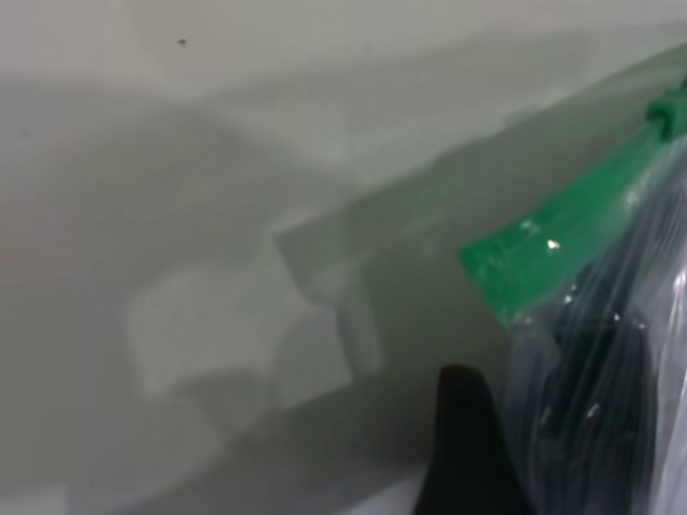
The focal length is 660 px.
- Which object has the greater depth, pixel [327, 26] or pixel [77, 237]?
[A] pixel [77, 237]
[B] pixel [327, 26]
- [B]
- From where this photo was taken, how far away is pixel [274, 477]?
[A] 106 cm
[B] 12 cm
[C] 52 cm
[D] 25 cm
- [B]
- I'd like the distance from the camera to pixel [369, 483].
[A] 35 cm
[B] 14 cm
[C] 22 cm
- [B]
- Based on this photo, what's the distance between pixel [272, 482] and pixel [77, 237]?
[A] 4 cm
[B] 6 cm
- [B]
